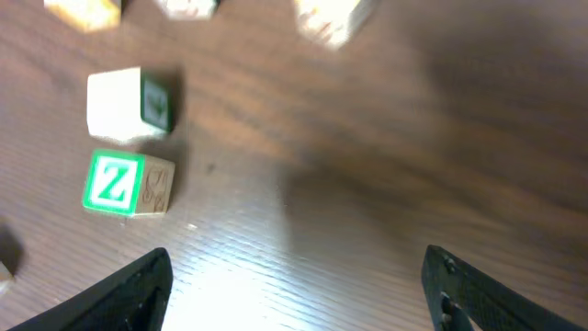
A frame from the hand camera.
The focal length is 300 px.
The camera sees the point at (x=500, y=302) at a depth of 62 mm.
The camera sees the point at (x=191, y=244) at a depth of 168 mm.
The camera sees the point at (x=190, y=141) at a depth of 177 mm.
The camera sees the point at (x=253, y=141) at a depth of 172 mm.
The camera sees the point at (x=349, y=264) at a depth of 156 mm.
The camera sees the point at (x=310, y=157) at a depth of 167 mm.
